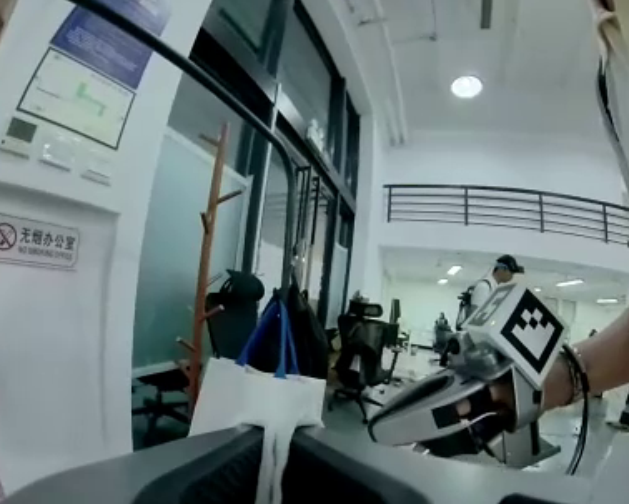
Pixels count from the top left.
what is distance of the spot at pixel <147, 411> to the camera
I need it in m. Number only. 1.360
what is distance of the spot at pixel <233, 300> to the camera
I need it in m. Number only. 1.278
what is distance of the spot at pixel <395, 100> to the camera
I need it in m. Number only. 4.306
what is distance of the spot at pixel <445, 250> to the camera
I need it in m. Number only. 4.797
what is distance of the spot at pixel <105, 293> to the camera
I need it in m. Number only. 0.568
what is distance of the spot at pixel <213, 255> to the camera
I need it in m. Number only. 1.470
